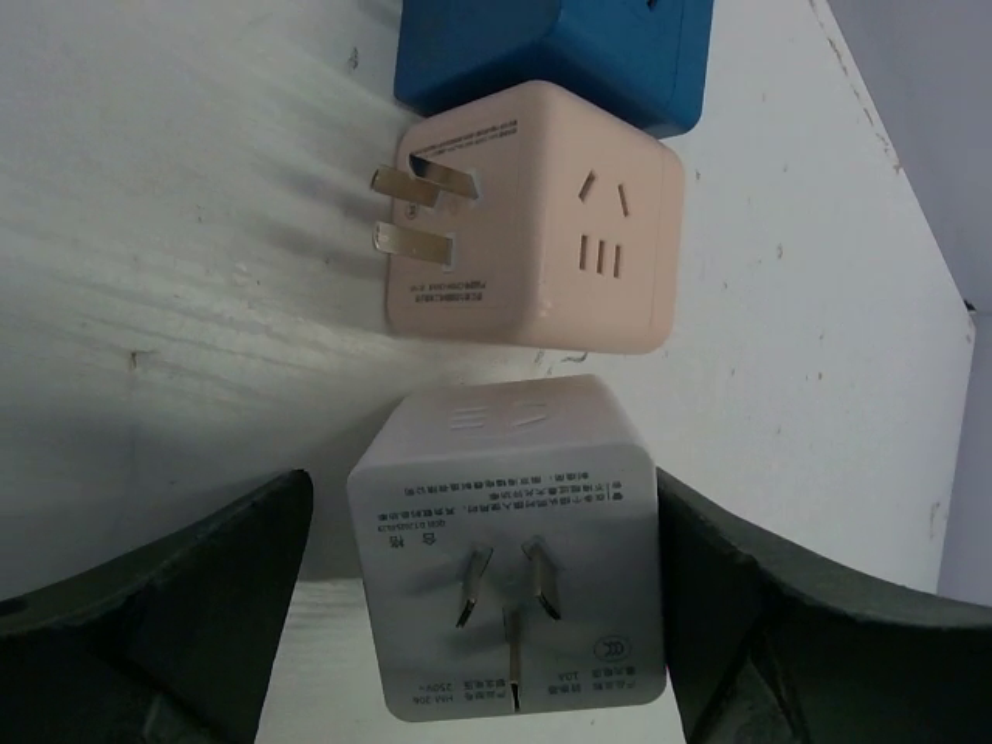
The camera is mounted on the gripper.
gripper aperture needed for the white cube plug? 5 centimetres
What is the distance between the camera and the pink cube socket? 13 centimetres
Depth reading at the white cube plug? 11 centimetres
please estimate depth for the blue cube 13 centimetres
